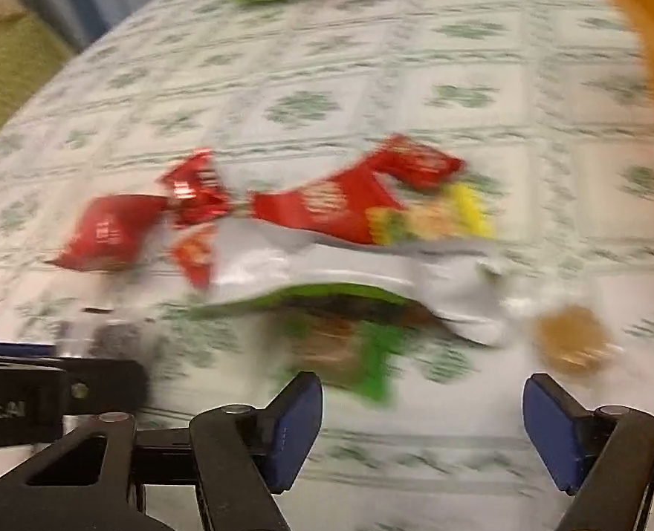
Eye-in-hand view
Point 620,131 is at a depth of 248 mm.
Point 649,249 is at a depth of 193 mm.
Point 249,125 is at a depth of 347 mm.
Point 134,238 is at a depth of 265 mm.
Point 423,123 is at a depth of 296 mm.
